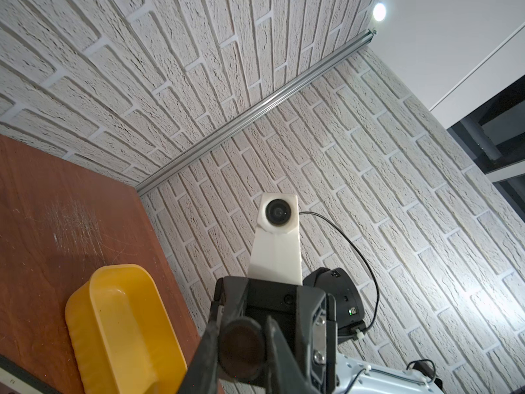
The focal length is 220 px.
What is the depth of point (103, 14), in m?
0.36
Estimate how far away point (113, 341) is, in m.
0.39
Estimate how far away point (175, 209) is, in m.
0.80
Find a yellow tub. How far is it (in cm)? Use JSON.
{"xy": [128, 353], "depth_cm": 40.6}
